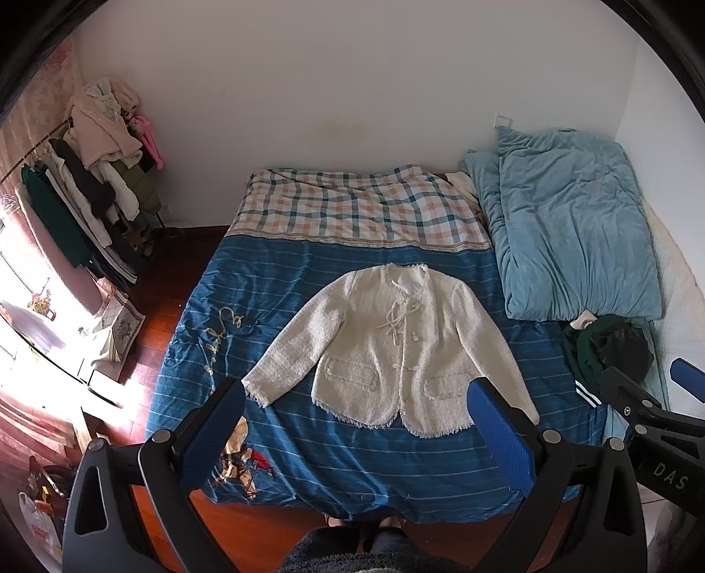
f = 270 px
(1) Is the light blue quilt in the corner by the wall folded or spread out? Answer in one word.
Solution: Folded
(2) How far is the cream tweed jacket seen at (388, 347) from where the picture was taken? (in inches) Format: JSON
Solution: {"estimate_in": 30}
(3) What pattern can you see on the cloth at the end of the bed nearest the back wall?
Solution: It has a checked pattern.
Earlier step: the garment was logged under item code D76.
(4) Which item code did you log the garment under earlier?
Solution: I logged the garment under item code D76.
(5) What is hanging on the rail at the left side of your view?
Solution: Several clothes are hanging on the rail there.
